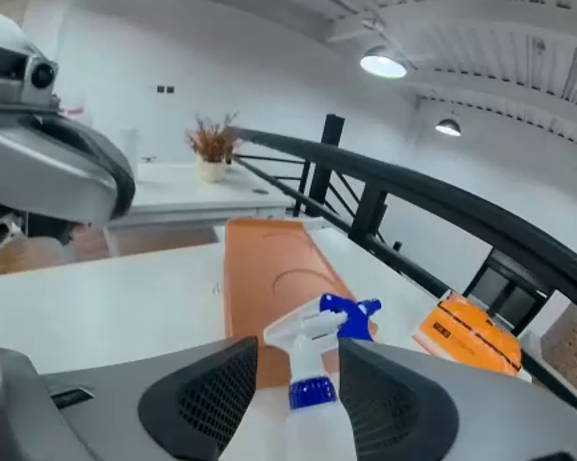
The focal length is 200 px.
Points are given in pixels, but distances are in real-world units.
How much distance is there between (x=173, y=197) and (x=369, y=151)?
5744 mm

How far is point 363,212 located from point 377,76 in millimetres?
5454

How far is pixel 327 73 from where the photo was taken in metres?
3.557

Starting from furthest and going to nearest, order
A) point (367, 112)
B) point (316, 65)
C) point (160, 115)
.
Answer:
1. point (367, 112)
2. point (316, 65)
3. point (160, 115)

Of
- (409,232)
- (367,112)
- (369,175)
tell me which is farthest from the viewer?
(409,232)

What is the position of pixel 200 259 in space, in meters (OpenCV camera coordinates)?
(-0.195, 0.063, 0.430)

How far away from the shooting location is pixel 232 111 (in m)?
3.178

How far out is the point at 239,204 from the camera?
0.796m

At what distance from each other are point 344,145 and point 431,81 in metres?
2.646

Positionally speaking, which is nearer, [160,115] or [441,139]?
[160,115]

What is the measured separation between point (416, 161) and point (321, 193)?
209.93 inches

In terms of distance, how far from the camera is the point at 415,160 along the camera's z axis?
612.0cm

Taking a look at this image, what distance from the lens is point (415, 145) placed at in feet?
19.698

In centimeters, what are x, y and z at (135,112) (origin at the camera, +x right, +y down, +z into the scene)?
(-231.5, -178.7, 243.1)

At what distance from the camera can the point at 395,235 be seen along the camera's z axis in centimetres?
658.1

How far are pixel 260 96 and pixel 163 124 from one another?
1709 mm

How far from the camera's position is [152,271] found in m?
0.367

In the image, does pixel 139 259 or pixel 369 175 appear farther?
pixel 369 175

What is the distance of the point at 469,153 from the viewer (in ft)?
15.169

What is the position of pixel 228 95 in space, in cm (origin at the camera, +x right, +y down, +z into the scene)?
(-101.2, -226.3, 300.5)

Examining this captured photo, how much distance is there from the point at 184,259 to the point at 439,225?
7.092 metres

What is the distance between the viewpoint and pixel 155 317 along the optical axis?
28.1 cm
